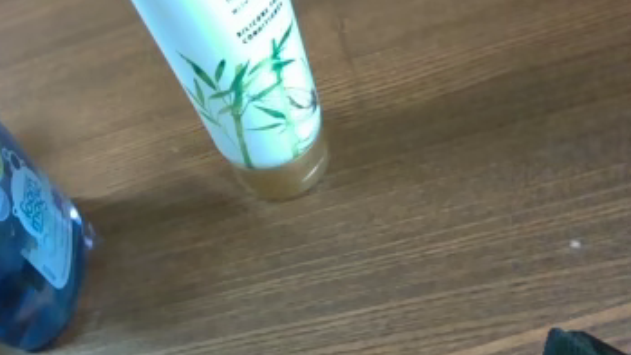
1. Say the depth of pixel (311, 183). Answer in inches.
11 in
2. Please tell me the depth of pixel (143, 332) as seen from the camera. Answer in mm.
252 mm
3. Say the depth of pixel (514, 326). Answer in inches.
9 in
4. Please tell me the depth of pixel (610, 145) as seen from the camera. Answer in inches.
10 in
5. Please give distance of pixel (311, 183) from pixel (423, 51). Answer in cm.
10 cm
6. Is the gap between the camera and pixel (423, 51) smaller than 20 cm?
No
